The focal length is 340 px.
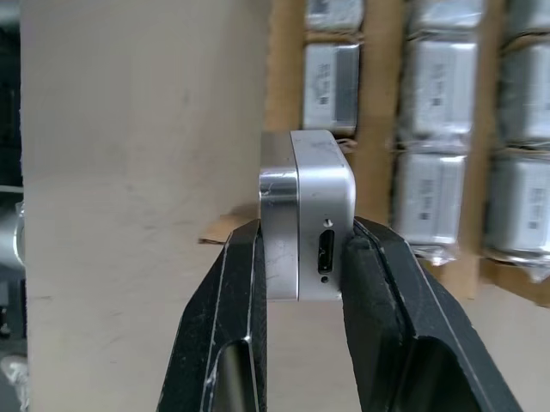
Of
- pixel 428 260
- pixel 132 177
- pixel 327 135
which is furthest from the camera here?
pixel 132 177

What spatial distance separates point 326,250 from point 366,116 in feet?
0.289

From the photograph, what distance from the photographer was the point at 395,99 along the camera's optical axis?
15.0 cm

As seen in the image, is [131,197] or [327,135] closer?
[327,135]

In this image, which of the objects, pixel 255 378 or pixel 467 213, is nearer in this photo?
pixel 255 378

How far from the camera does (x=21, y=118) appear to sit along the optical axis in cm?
20.9

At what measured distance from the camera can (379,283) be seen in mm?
65

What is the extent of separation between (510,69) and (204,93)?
0.149 m

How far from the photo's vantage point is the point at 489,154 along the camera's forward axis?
151 mm

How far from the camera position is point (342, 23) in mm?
145

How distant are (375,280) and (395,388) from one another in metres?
0.019

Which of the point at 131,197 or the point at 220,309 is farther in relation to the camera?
the point at 131,197

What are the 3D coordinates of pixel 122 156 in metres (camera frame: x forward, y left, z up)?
(0.203, 0.089, 0.029)

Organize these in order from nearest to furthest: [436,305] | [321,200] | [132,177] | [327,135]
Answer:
[436,305]
[321,200]
[327,135]
[132,177]

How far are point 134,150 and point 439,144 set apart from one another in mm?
163

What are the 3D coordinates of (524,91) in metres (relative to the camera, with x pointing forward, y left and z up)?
(0.139, -0.105, 0.047)

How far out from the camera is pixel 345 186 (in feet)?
0.272

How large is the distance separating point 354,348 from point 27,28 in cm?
24.7

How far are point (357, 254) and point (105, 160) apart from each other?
0.180 metres

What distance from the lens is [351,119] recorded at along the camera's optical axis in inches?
5.86

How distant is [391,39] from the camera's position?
149 mm

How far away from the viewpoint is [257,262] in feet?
0.244

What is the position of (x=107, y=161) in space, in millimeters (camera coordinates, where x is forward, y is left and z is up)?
(205, 98, 26)
